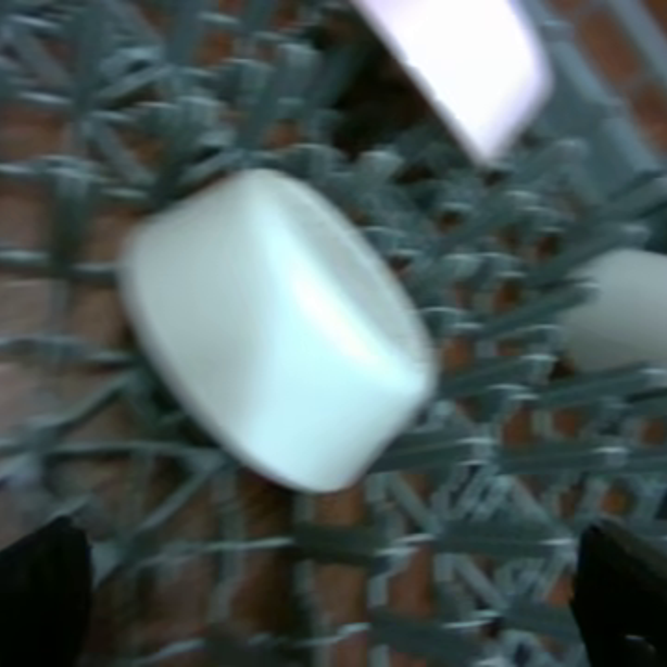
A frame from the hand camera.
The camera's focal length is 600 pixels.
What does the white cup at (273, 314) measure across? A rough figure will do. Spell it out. eleven centimetres
